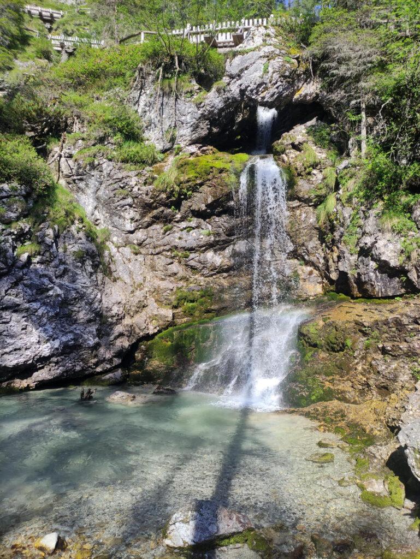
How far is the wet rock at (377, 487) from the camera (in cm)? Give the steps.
Endpoints: (364, 487), (387, 489)
Physical size ≈ 33.8 cm
Size in pixels = sqrt((387 - 364)^2 + (489 - 487)^2) = 23 px
Focal length ≈ 300 px
Distance from the camera = focal length * physical size / size in pixels = 300 * 33.8 / 23 = 440.9 cm
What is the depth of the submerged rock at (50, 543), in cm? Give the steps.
Endpoints: (36, 548), (62, 537)
Physical size ≈ 30.5 cm
Size in pixels = sqrt((62 - 36)^2 + (548 - 537)^2) = 28 px
Distance from the camera = focal length * physical size / size in pixels = 300 * 30.5 / 28 = 326.8 cm
